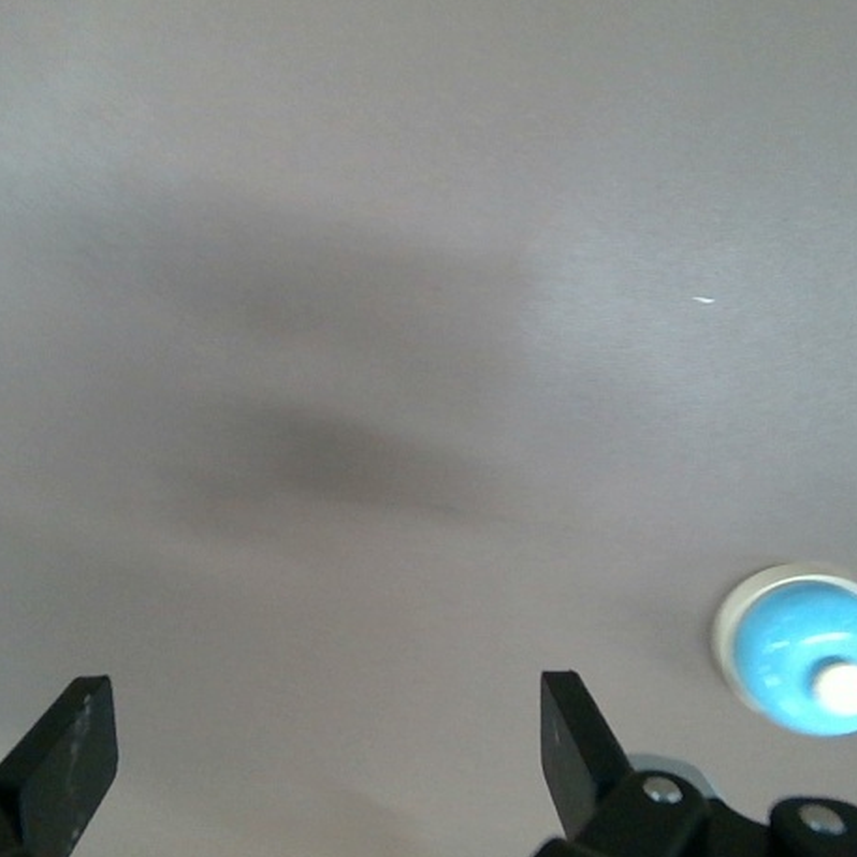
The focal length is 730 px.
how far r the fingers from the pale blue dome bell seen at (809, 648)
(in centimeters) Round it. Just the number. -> 20
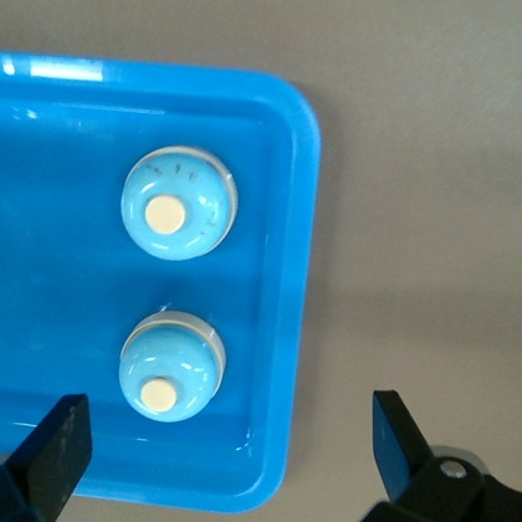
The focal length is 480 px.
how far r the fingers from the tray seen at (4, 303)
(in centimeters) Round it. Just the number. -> 21
